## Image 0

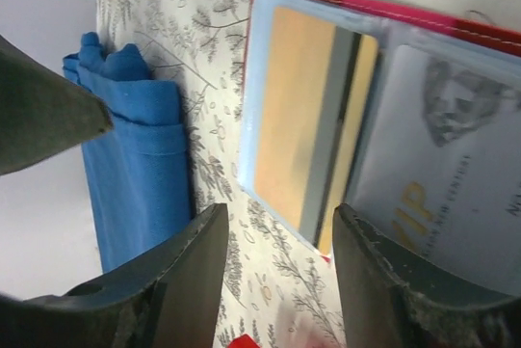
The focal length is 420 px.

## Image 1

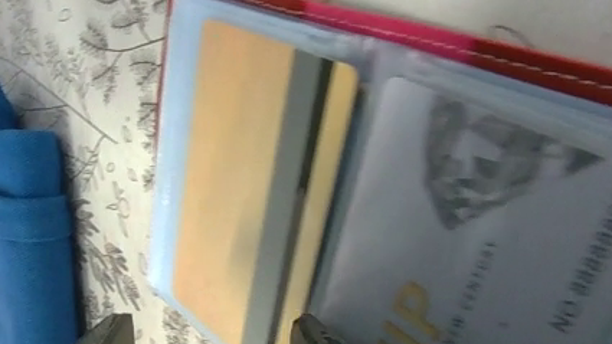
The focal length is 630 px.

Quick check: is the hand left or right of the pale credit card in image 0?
Left.
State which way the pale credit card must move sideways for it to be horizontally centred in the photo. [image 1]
Left.
